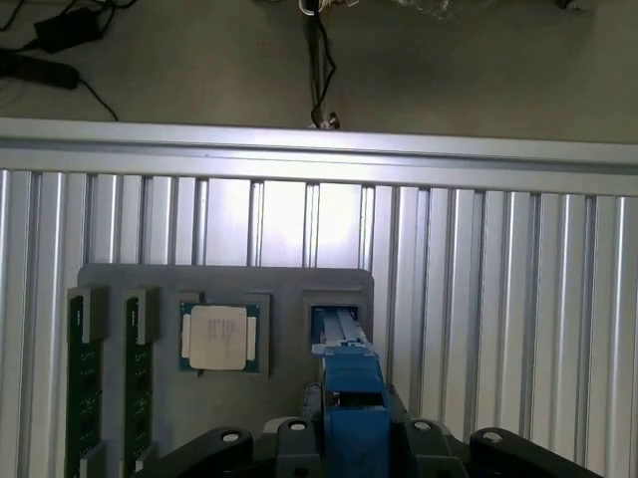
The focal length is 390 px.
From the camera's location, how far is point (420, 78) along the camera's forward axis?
1129 millimetres

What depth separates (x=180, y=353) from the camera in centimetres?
25.9

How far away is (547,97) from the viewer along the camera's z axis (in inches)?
44.64

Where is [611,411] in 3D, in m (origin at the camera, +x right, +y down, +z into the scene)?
(0.209, 0.120, 0.276)

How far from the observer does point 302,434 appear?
94mm

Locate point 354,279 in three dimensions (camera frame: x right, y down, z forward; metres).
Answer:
(0.025, 0.025, 0.270)

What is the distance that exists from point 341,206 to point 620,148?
205 mm

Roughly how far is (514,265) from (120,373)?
288 millimetres

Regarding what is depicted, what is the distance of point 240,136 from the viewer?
27.8cm

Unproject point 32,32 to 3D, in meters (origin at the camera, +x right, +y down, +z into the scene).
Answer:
(-0.820, -0.607, 1.115)

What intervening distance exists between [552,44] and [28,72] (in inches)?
59.69

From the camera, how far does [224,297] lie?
0.269 metres

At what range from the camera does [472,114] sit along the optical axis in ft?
3.702

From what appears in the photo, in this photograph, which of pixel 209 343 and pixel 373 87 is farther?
pixel 373 87

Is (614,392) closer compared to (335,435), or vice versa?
(335,435)

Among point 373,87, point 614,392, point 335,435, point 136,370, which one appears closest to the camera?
point 335,435

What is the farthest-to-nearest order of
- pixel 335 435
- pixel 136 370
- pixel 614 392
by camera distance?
pixel 614 392
pixel 136 370
pixel 335 435

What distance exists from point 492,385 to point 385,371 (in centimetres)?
7.7

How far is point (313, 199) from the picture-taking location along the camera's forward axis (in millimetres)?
281

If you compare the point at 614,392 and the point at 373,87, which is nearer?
the point at 614,392

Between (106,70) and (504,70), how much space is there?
3.802 feet

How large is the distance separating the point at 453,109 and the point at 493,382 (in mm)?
1016

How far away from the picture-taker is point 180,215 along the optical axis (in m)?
0.278
